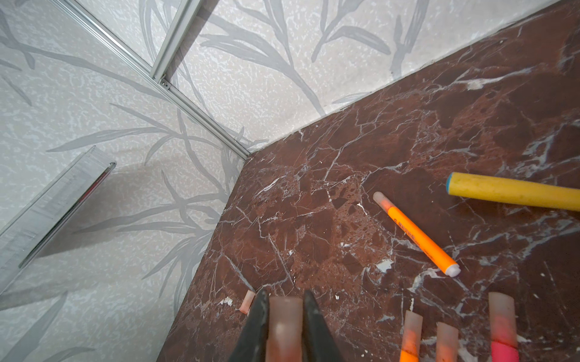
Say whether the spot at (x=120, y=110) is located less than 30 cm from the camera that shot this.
Nope
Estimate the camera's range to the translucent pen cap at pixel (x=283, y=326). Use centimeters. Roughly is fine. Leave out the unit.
8
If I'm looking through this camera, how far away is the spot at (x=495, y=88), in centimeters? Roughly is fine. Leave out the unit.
29
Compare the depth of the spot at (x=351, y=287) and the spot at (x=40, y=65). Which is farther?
spot at (x=40, y=65)
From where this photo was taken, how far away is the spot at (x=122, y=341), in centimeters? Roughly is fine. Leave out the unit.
53
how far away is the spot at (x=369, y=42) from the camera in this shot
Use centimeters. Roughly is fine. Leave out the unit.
44
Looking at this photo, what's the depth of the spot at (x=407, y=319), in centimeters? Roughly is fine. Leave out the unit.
21
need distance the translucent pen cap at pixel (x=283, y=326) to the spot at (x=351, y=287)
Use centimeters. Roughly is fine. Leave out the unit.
24
